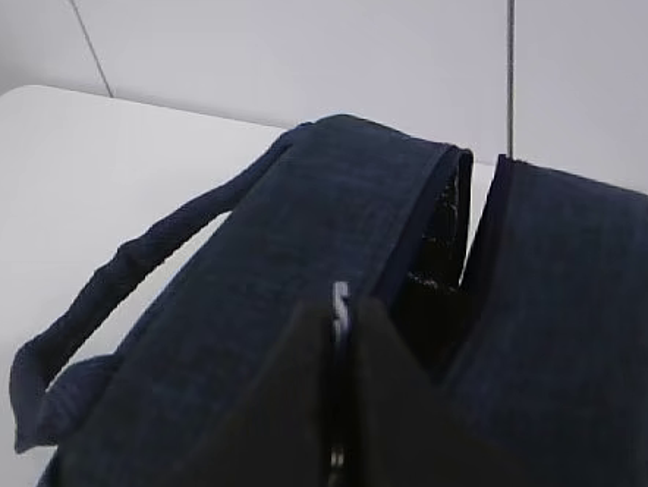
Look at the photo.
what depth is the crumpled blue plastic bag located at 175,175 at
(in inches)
crumpled blue plastic bag not found
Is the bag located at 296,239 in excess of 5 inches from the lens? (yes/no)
yes
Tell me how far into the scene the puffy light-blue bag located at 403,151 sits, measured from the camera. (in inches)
not in the image
